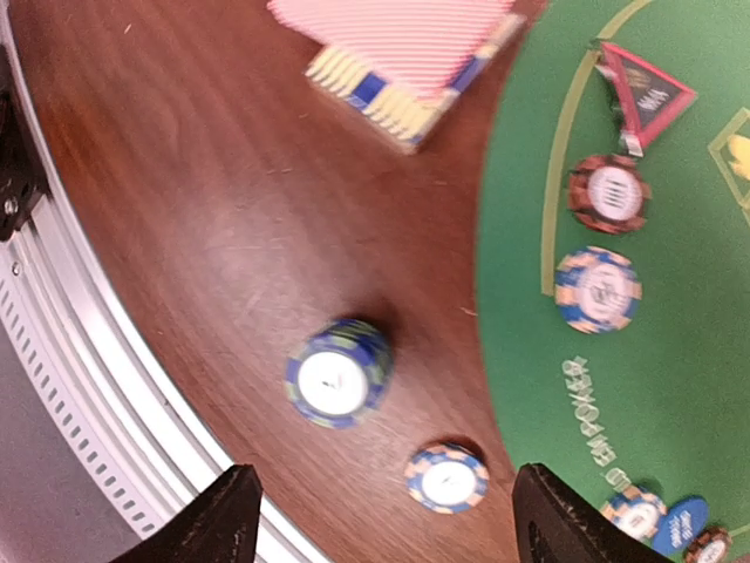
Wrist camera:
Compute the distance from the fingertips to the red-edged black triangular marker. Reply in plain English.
Measured from the fingertips, the red-edged black triangular marker is 22 cm away.

